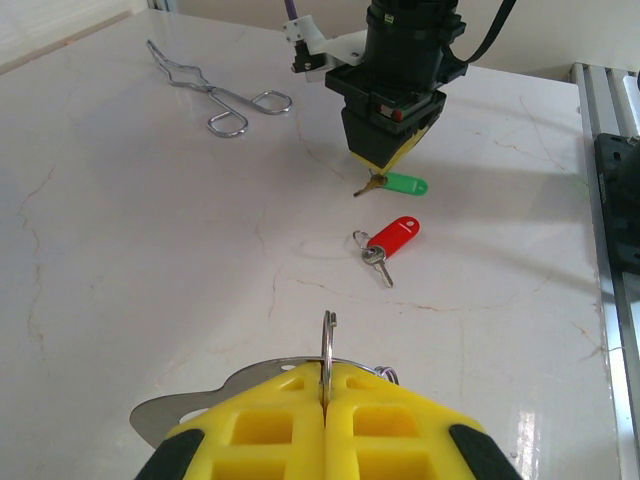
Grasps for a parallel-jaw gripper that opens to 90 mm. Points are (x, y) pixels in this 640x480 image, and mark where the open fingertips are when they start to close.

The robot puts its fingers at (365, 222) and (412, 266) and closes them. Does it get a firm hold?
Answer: Yes

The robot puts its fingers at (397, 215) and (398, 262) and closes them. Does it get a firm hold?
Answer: No

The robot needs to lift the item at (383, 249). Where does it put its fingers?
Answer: [[375, 224], [411, 257]]

